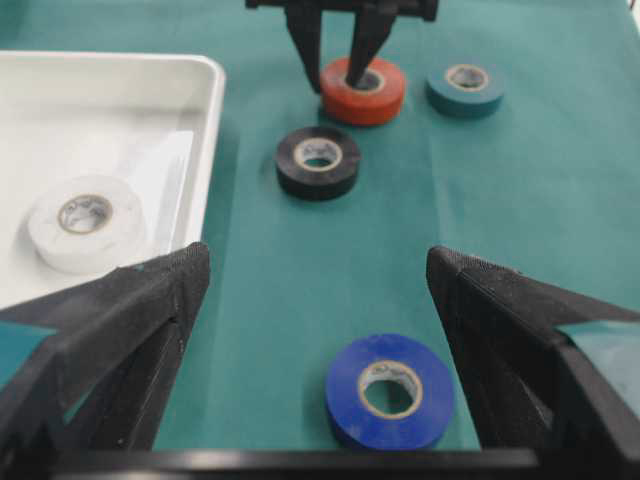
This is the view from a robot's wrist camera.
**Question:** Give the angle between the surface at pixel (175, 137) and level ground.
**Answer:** ~1 deg

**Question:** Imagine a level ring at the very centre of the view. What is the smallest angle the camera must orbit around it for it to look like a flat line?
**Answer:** ~51 deg

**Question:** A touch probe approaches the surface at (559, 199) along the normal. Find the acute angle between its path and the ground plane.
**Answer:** ~90 deg

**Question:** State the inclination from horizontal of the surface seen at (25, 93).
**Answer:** ~68 deg

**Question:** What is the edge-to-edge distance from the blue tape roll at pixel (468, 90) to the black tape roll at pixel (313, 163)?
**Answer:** ~9.9 centimeters

